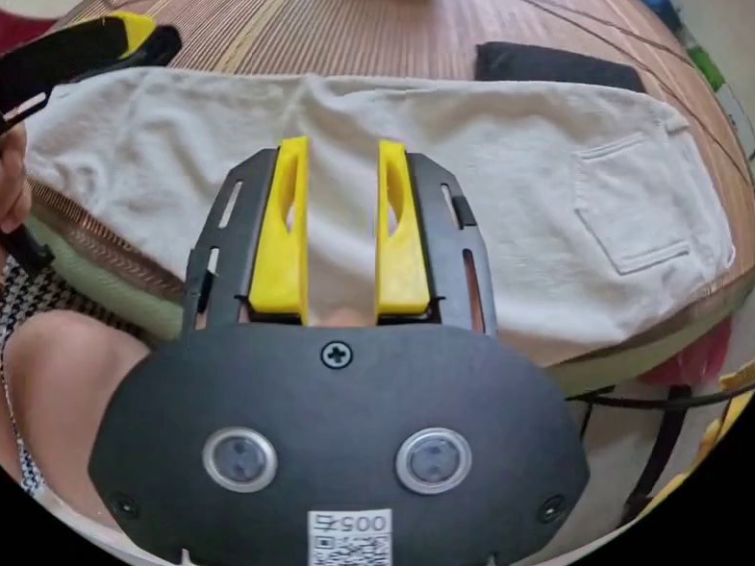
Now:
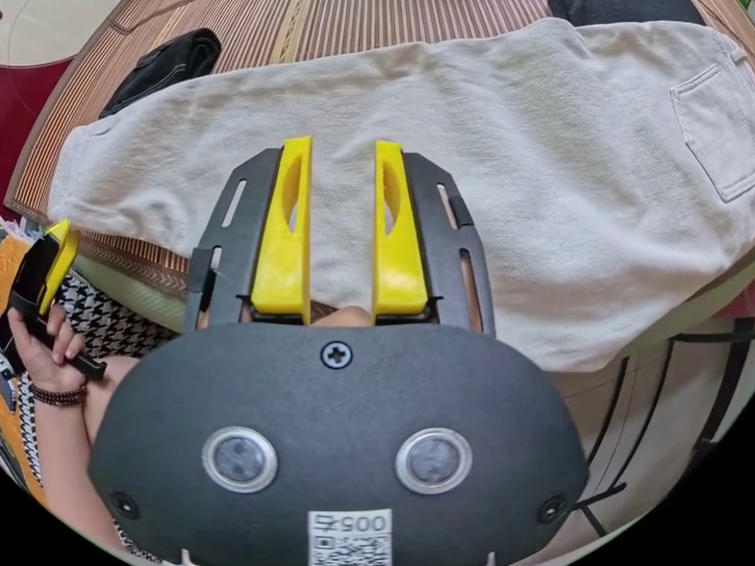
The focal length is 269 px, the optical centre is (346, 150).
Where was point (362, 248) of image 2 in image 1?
hidden
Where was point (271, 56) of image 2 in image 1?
[217, 64]
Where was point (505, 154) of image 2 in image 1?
hidden
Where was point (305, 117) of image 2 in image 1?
[223, 121]
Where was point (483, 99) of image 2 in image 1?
[372, 133]
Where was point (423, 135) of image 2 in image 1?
[310, 155]
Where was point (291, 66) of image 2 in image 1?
[226, 76]
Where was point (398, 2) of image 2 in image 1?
[339, 37]
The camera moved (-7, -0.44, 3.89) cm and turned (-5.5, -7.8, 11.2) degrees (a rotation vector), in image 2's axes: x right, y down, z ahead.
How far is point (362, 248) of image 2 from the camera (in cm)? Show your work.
Same point in image 1: hidden, so can't triangulate
Depth by eye ≈ 21.9 cm
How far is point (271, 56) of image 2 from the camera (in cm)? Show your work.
Same point in image 1: (217, 64)
Lens distortion: too large to triangulate
Depth by eye ≈ 35.8 cm
